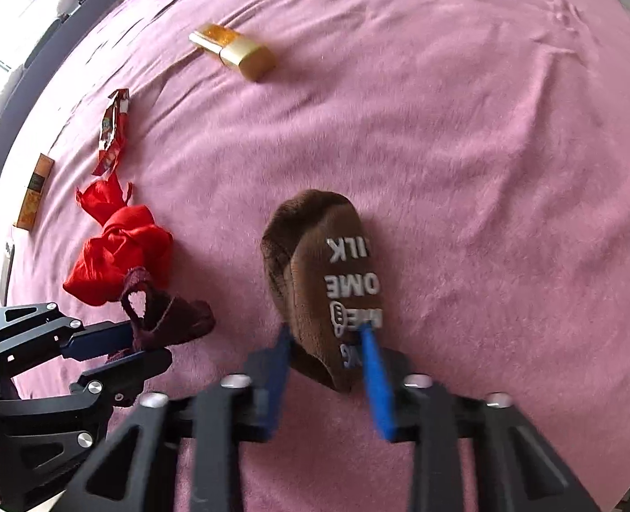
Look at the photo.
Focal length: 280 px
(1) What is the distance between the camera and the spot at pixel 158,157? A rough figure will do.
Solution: Around 8 in.
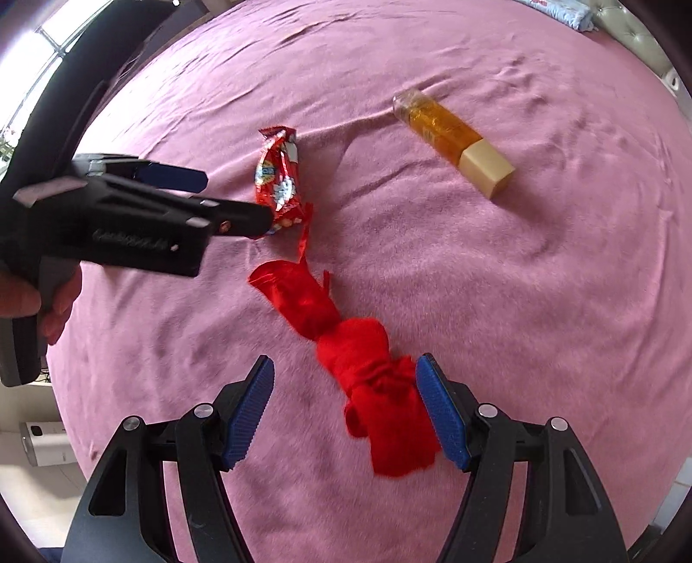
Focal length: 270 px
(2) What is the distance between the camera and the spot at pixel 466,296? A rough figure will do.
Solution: Around 6 in.
